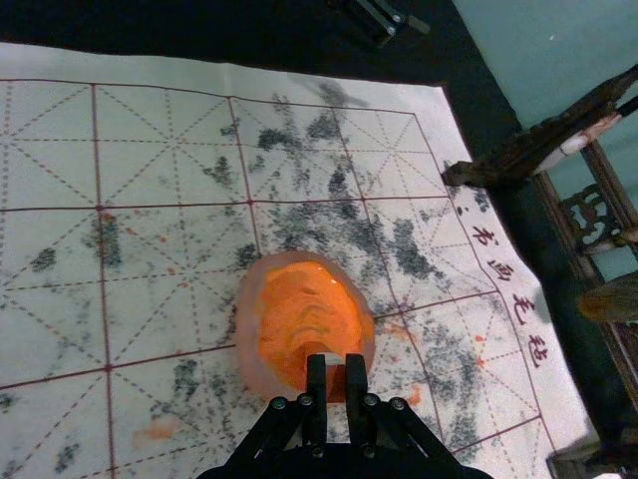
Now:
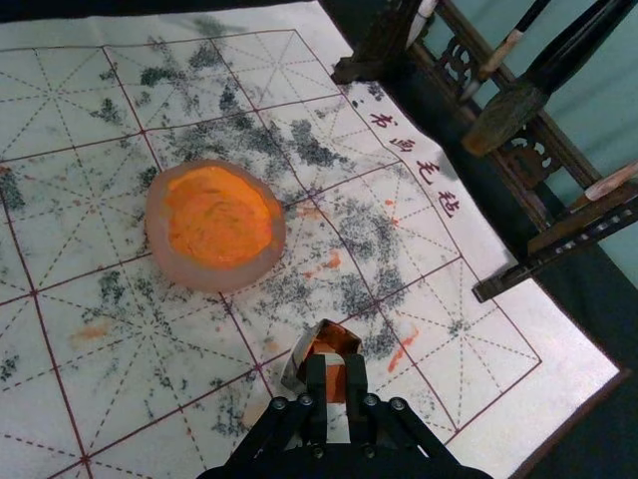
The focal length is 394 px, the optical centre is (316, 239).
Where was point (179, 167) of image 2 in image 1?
[281, 255]
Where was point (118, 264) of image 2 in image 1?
[196, 352]
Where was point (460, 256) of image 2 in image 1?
[539, 416]
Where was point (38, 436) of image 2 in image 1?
out of view
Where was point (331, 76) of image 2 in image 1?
[442, 174]
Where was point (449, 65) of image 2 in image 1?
[577, 208]
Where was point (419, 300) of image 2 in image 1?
[490, 461]
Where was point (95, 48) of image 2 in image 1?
[221, 97]
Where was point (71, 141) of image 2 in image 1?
[179, 197]
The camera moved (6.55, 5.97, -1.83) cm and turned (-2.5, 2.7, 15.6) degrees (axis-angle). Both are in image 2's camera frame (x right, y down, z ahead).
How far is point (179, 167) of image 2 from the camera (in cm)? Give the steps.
Match in image 1: (281, 255)
Lens distortion: small
Without the rotation = (281, 255) rotated by (2.5, -2.7, -15.6) degrees = (266, 249)
Shift in x = 266 - 179 = 87 px
Pixels from centre = 266 - 316 = -50 px
Depth = (focal length * move right - pixels from centre * move ahead) / shift = (394 * 6.55 - (-50) * (-1.83)) / 87 = (2580.7 - 91.5) / 87 = 2489.2 / 87 = 28.6 cm
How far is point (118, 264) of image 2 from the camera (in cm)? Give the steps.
Match in image 1: (196, 352)
Lens distortion: small
Without the rotation = (196, 352) rotated by (2.5, -2.7, -15.6) degrees = (210, 366)
Shift in y = 366 - 264 = 102 px
Pixels from centre = 366 - 239 = 127 px
Depth = (focal length * move down - pixels from centre * move ahead) / shift = (394 * 5.97 - 127 * (-1.83)) / 102 = (2352.18 - (-232.41)) / 102 = 2584.59 / 102 = 25.3 cm
